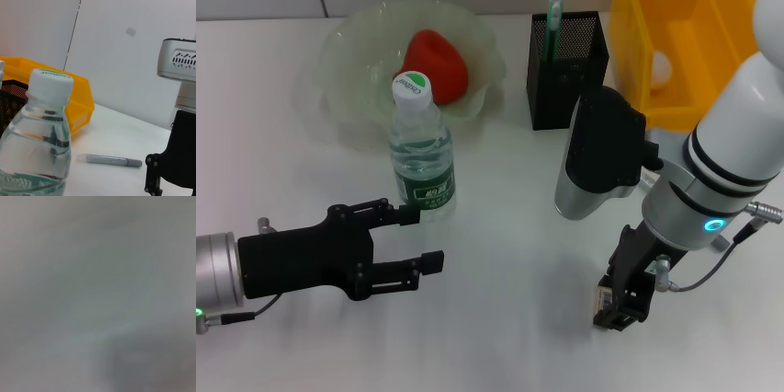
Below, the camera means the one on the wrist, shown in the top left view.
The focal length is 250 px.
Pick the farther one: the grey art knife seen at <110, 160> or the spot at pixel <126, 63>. the spot at pixel <126, 63>
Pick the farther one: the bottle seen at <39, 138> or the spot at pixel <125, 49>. the spot at pixel <125, 49>
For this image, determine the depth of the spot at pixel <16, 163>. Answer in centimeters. about 17 centimeters
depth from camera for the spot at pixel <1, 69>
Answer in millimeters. about 346 millimeters
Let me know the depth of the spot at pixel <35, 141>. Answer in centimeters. about 17 centimeters
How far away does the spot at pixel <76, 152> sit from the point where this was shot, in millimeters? about 467 millimeters
